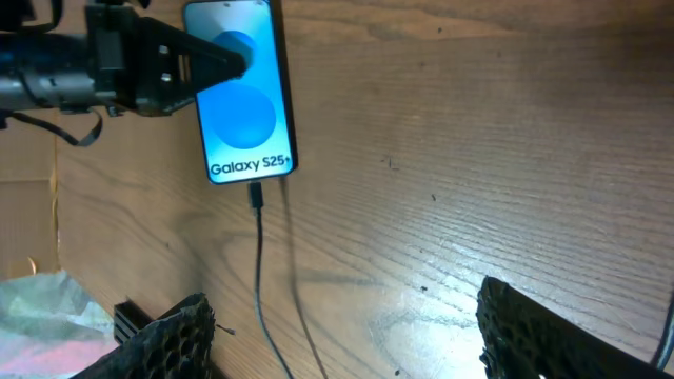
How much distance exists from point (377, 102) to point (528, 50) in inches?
3.97

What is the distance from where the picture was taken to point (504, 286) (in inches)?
3.31

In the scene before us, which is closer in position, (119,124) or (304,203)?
(304,203)

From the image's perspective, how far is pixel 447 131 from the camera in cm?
22.6

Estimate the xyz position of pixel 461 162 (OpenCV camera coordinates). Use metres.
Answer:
(0.083, -0.016, 0.222)

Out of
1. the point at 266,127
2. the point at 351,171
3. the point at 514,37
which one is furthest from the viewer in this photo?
the point at 266,127

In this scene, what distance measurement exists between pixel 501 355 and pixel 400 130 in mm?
183

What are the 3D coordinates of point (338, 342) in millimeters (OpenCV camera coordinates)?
(4, 133, 293)

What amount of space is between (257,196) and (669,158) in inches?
11.38

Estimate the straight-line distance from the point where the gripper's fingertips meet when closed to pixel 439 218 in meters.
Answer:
0.16

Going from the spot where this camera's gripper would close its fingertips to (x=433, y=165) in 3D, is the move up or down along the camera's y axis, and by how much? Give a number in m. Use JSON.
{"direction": "up", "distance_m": 0.050}

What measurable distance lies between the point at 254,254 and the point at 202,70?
0.599 feet

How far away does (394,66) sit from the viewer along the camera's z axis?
0.24 metres

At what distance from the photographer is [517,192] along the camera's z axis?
0.20 m

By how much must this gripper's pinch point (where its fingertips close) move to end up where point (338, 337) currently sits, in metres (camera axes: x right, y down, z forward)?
(0.004, 0.094, 0.198)

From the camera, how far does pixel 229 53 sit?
28.3 cm

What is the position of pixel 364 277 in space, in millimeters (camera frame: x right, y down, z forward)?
(25, 71, 272)

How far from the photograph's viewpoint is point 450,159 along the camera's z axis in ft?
0.74

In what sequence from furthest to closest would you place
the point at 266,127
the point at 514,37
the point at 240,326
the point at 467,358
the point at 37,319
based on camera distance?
the point at 37,319 > the point at 240,326 > the point at 266,127 > the point at 467,358 > the point at 514,37

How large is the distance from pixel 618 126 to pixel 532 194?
0.172 feet

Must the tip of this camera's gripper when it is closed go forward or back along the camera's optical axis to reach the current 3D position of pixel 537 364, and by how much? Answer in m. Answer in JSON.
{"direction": "back", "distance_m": 0.026}

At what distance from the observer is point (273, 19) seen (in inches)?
11.76

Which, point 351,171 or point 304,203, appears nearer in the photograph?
point 351,171

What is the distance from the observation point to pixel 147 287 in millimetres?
506

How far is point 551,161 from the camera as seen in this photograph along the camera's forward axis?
0.19 m

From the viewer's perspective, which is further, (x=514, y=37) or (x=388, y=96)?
(x=388, y=96)

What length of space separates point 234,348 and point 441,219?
28.9cm
